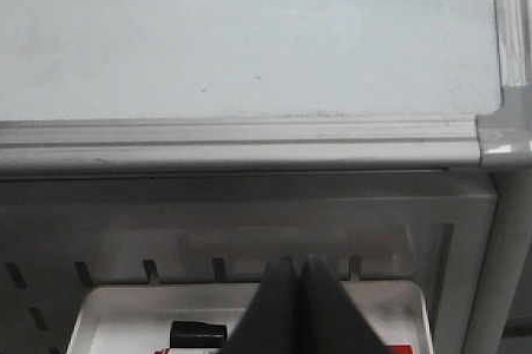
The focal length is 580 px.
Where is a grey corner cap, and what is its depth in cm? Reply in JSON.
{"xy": [519, 135], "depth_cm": 22.4}
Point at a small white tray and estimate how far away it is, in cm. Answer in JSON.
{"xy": [122, 328], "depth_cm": 34.4}
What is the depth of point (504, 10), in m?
0.232
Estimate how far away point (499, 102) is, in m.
0.228
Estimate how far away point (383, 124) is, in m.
0.227
